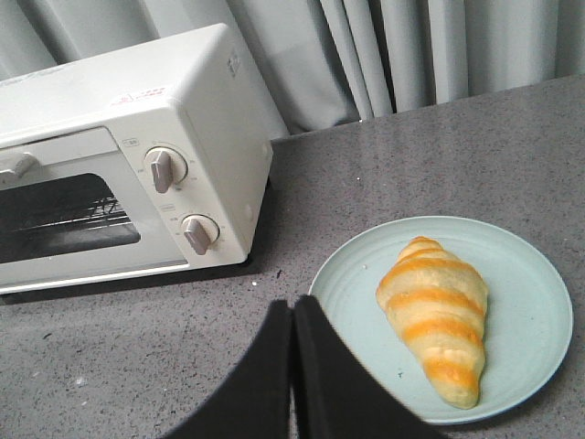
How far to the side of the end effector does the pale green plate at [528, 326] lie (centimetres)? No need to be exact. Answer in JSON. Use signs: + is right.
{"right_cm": 18}
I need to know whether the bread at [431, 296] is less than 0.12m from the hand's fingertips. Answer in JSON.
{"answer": false}
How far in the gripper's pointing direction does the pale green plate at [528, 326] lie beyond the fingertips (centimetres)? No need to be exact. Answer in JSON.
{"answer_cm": 19}
